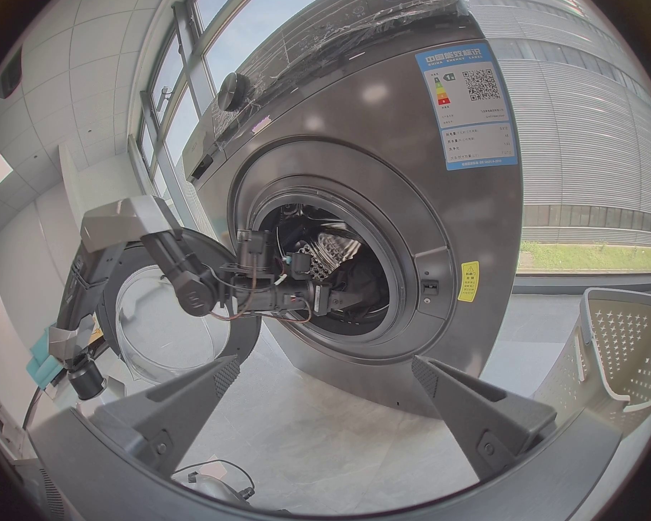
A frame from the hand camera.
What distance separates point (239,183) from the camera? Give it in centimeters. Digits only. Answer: 28.9
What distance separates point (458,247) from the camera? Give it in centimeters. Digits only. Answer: 16.5
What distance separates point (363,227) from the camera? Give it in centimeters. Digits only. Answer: 21.7
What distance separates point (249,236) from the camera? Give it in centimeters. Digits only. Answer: 23.8
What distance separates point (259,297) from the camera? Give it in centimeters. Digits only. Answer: 25.1
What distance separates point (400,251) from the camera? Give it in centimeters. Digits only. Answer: 21.1
